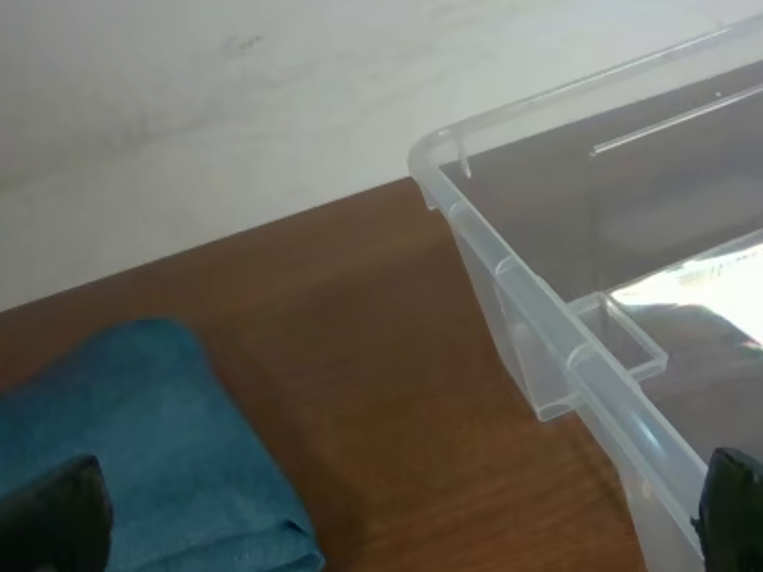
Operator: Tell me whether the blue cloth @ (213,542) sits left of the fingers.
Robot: Yes.
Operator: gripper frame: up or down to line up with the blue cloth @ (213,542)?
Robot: down
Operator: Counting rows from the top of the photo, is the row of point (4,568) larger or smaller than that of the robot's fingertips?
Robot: Larger.
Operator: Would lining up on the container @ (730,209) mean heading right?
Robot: Yes.
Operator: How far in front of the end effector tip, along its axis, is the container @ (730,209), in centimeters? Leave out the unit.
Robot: 27.7
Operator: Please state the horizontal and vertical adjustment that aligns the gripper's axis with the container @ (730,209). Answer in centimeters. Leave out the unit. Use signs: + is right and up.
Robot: 19.3, -5.9
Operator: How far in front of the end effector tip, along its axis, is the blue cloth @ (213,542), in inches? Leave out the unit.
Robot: 4.1
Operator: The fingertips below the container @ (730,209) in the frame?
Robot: Yes.
